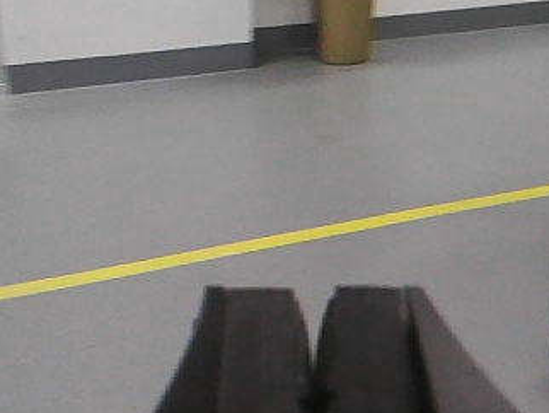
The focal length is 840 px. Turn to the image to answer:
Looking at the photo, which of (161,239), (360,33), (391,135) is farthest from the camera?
(360,33)

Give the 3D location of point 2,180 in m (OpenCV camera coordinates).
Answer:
(-0.800, -0.082, 2.528)

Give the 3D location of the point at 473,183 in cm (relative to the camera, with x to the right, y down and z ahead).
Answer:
(57.3, -6.6, 240.0)

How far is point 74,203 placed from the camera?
2361mm

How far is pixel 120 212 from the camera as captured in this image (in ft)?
7.578

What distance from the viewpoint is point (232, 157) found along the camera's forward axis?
2.615 meters

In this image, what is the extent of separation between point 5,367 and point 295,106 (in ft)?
5.194

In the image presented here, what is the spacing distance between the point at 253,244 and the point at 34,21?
1.540 metres

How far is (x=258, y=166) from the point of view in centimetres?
255.5

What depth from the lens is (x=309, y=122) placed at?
2.872 metres

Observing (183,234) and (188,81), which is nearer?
(183,234)

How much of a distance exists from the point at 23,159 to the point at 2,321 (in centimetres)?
91.2

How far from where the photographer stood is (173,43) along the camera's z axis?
129.38 inches

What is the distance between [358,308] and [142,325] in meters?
1.755

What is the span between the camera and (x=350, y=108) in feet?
9.762

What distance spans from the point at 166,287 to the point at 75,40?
157.8 centimetres

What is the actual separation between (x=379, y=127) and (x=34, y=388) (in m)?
1.523

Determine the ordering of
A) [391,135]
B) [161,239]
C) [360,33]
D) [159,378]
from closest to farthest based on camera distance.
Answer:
[159,378] → [161,239] → [391,135] → [360,33]

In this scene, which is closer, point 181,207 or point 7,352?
point 7,352

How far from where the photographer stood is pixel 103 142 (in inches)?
108.88

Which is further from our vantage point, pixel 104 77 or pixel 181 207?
pixel 104 77

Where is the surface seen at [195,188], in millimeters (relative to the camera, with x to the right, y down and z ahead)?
(-227, -53, 2426)

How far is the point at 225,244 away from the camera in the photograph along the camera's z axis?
2.124 metres
